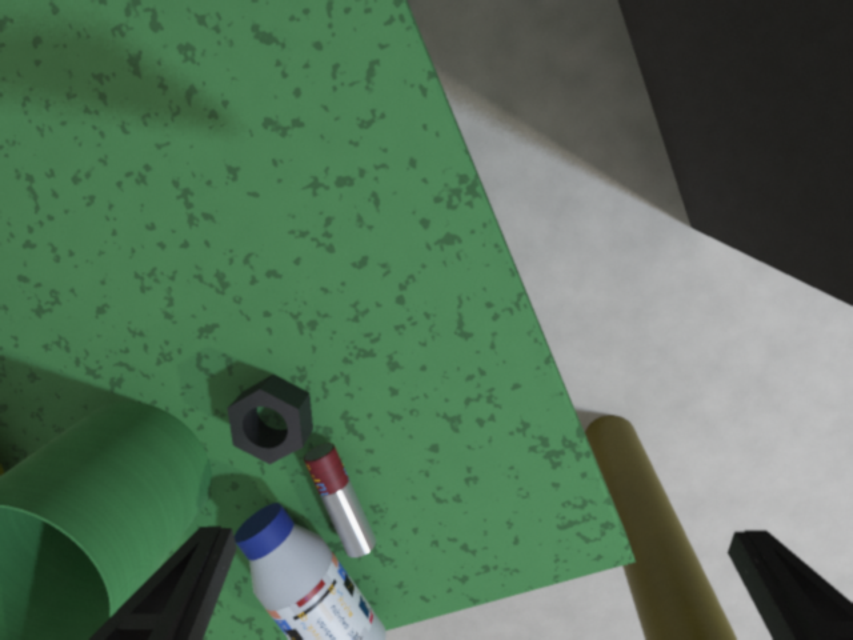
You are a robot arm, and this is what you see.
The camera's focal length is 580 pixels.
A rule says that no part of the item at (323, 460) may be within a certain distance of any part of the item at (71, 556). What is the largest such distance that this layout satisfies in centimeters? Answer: 6.2 centimetres
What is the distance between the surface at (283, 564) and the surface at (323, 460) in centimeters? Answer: 5.9 centimetres
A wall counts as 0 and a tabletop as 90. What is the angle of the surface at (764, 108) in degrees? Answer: 0°
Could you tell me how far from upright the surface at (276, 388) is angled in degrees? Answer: 1°
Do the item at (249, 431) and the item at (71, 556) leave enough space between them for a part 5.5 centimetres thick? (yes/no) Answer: no
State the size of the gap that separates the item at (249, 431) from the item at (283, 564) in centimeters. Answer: 2.8 centimetres
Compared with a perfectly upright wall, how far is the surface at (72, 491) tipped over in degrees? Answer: 0°
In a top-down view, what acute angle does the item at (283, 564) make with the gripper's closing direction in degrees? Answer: 61°
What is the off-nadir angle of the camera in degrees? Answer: 19°
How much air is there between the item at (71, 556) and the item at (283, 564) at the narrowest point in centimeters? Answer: 2.6 centimetres
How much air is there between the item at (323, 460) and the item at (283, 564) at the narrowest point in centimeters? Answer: 0.7 centimetres
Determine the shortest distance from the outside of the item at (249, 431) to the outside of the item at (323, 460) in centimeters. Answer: 0.9 centimetres
